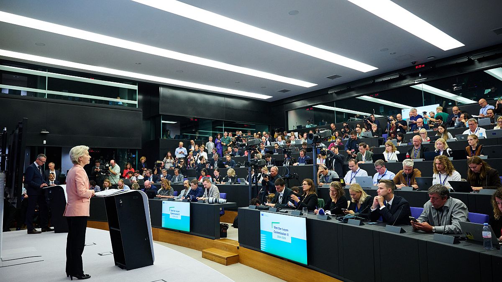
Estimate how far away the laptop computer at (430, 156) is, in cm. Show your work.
Edge pixels: (423, 155), (440, 154)
Real size ≈ 30.5 cm
Apparent size = √((440 − 423)² + (155 − 154)²) = 17 px
Focal length ≈ 320 px
Distance from the camera = focal length × real size ÷ apparent size = 320 × 30.5 ÷ 17 = 574.1 cm
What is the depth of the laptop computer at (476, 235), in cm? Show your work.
Edge pixels: (459, 222), (498, 244)
Real size ≈ 36.6 cm
Apparent size = √((498 − 459)² + (244 − 222)²) = 45 px
Distance from the camera = focal length × real size ÷ apparent size = 320 × 36.6 ÷ 45 = 260.3 cm
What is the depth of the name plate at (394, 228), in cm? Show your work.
Edge pixels: (384, 227), (405, 231)
Real size ≈ 19.7 cm
Apparent size = √((405 − 384)² + (231 − 227)²) = 21 px
Distance from the camera = focal length × real size ÷ apparent size = 320 × 19.7 ÷ 21 = 300.2 cm
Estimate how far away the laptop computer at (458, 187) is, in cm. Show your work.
Edge pixels: (448, 181), (472, 191)
Real size ≈ 33.7 cm
Apparent size = √((472 − 448)² + (191 − 181)²) = 26 px
Distance from the camera = focal length × real size ÷ apparent size = 320 × 33.7 ÷ 26 = 414.8 cm
